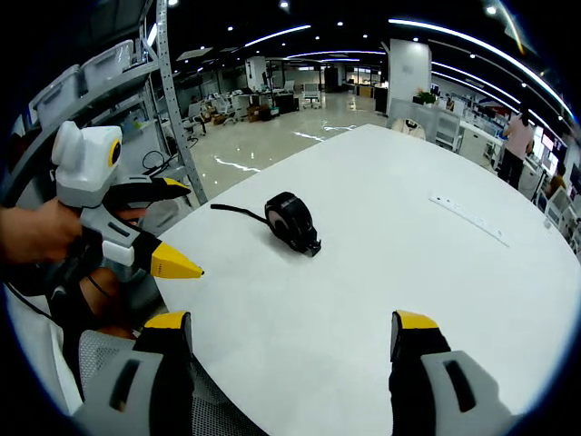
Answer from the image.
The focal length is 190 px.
far object the surface at (370,204) vs the surface at (139,182): the surface at (370,204)
depth of the surface at (356,119): 397.9cm
camera range to the surface at (301,357): 20.1cm
